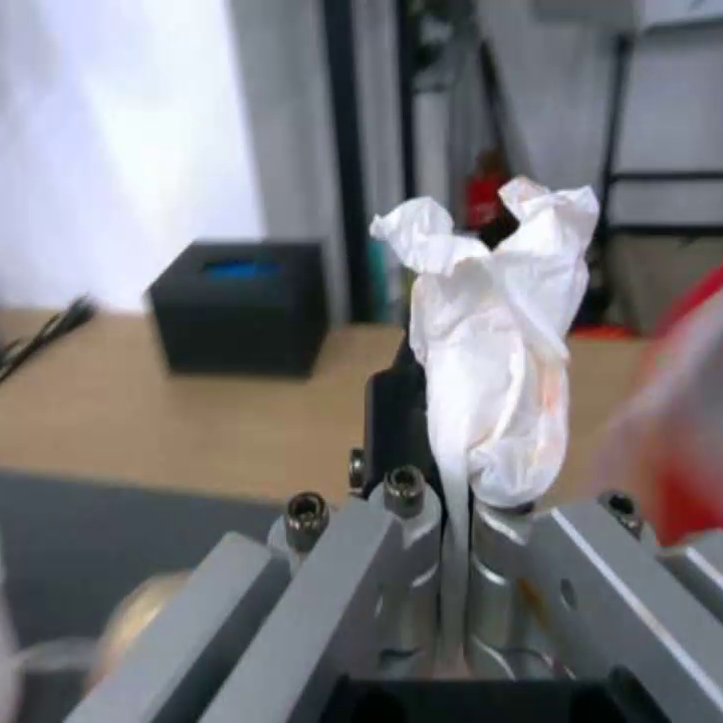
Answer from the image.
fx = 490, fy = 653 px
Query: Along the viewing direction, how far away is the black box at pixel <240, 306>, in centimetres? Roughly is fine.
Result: 59
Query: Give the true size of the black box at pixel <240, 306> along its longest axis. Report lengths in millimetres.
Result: 223
